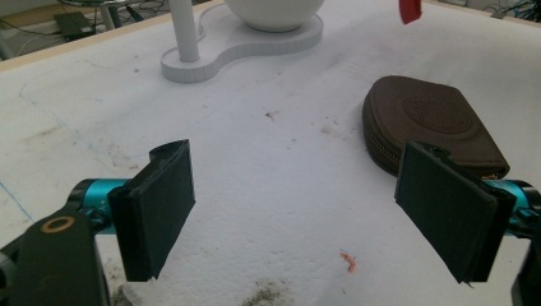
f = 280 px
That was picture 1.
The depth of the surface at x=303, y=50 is 13.6 in.
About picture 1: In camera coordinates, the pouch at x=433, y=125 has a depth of 7.8 in.
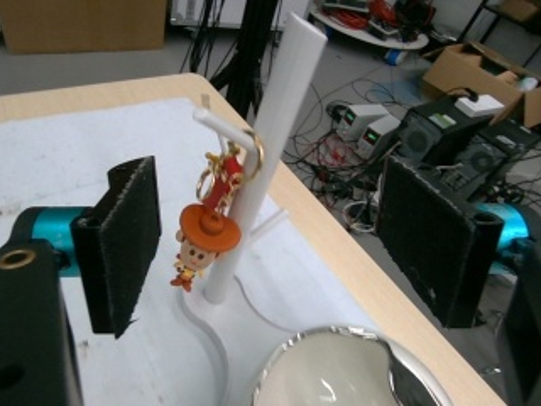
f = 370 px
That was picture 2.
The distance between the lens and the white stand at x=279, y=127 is 7.6 in.
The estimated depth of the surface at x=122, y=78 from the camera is 66.5 in.
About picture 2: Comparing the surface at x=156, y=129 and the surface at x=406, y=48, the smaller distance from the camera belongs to the surface at x=156, y=129.
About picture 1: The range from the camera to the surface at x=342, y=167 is 8.0 in.
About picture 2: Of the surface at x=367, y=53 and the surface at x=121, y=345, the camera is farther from the surface at x=367, y=53.
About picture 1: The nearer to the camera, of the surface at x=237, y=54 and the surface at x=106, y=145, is the surface at x=106, y=145.
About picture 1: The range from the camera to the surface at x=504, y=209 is 2.6 in.
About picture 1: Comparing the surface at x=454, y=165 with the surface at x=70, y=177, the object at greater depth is the surface at x=70, y=177.
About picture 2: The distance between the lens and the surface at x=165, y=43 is 79.9 in.
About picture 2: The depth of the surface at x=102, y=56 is 69.6 in.
